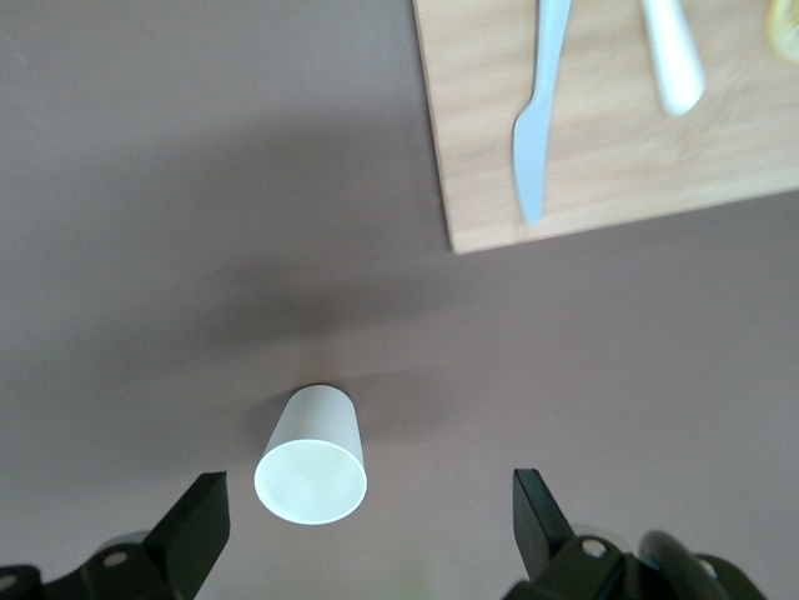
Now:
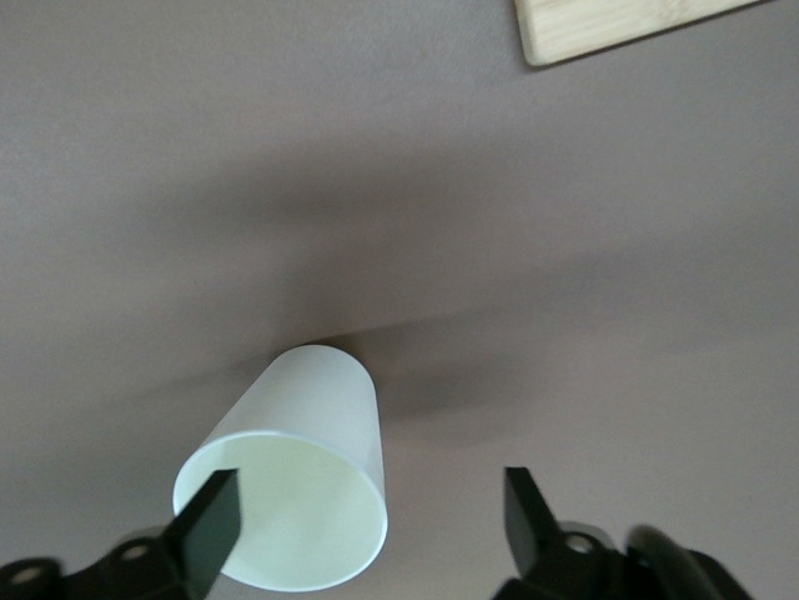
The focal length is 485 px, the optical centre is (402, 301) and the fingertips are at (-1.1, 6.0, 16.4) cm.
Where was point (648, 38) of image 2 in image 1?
[510, 246]
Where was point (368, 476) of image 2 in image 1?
[356, 458]
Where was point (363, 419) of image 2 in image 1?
[351, 431]
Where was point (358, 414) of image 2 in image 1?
[347, 424]
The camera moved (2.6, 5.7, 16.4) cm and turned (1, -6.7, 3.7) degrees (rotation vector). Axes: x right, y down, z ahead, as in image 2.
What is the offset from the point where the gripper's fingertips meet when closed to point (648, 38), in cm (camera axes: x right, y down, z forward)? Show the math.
Match in image 1: (510, 246)
Lens distortion: small
Without the rotation = (510, 246) rotated by (-1, 6.7, -3.7) degrees = (567, 244)
Shift in y = 244 - 38 = 206 px
Pixels from centre = 244 - 301 = -57 px
Depth = (focal length * move down - pixels from centre * move ahead) / shift = (485 * 5.7 - (-57) * 16.4) / 206 = (2764.5 - (-934.8)) / 206 = 3699.3 / 206 = 18.0 cm
Right of the camera ≈ 9.3 cm
Down from the camera ≈ -9.9 cm
Offset = (right, down, depth) - fingertips = (9.3, -9.9, 18.0) - (-1.1, 6.0, 16.4) = (10.4, -15.9, 1.6) cm
Between the fingers? no
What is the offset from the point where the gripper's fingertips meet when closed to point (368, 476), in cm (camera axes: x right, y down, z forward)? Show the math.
Match in image 1: (356, 458)
Lens distortion: small
Without the rotation = (356, 458) rotated by (-1, 6.7, -3.7) degrees = (423, 468)
Shift in x = 423 - 368 = 55 px
Pixels from centre = 423 - 402 = 21 px
Depth = (focal length * move right - pixels from centre * move ahead) / shift = (485 * 2.6 - 21 * 16.4) / 55 = (1261 - 344.4) / 55 = 916.6 / 55 = 16.7 cm
Right of the camera = (x - centre x) * depth / focal length = (368 - 402) * 16.7 / 485 = -1.2 cm
Down from the camera = (y - centre y) * depth / focal length = (476 - 301) * 16.7 / 485 = 6.0 cm
Offset = (right, down, depth) - fingertips = (-1.2, 6.0, 16.7) - (-1.1, 6.0, 16.4) = (-0.1, 0.0, 0.3) cm
Between the fingers? yes
